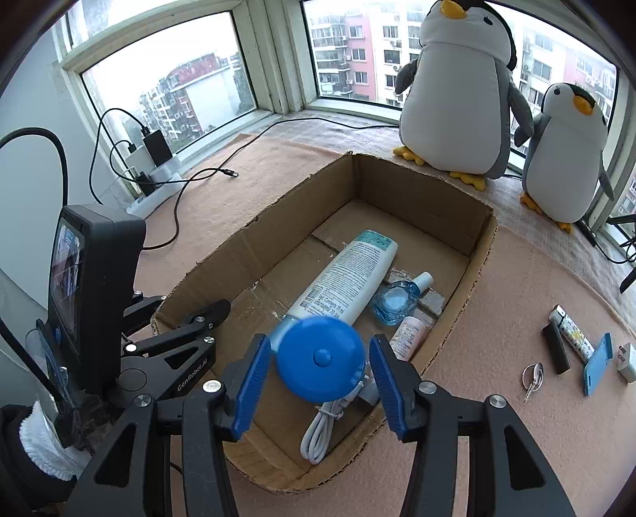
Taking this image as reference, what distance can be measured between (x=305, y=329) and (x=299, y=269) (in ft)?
0.336

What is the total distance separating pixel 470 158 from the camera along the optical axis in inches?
10.34

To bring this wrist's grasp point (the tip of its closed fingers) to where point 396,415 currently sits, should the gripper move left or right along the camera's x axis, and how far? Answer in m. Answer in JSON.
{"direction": "right", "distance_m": 0.025}

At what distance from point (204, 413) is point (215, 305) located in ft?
0.488

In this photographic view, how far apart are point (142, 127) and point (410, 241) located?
47.7 cm

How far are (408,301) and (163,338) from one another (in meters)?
0.183

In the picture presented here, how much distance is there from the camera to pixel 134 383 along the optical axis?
9.0cm

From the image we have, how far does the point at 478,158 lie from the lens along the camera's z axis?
257 mm

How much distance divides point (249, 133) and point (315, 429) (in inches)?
22.33

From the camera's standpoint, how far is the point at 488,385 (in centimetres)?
15.2

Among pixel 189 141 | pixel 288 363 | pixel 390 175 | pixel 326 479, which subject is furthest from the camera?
pixel 189 141

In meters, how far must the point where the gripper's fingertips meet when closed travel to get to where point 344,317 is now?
0.048

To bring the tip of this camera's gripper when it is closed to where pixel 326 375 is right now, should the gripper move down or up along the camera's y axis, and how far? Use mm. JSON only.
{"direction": "down", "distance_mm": 20}

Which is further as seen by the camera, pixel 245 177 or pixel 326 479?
pixel 245 177

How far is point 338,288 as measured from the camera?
18.4cm

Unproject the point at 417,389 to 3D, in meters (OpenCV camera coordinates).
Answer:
(0.035, 0.040, 0.075)

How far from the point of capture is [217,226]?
30.1cm

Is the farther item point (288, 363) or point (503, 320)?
point (503, 320)

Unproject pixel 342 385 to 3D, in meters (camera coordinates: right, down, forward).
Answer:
(0.013, 0.062, 0.130)

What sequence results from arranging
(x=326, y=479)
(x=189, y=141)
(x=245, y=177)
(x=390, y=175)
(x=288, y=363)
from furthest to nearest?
(x=189, y=141) > (x=245, y=177) > (x=390, y=175) > (x=288, y=363) > (x=326, y=479)

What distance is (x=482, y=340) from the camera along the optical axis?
0.174 meters

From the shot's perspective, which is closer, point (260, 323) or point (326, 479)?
point (326, 479)

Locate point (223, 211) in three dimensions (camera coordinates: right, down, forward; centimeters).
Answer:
(-13.4, -9.0, 31.7)

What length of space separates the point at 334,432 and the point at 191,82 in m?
0.641

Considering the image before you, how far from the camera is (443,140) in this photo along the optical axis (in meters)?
0.268

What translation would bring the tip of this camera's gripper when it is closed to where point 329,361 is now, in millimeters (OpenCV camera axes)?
(5, 12, 4)

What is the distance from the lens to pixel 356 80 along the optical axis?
1.372ft
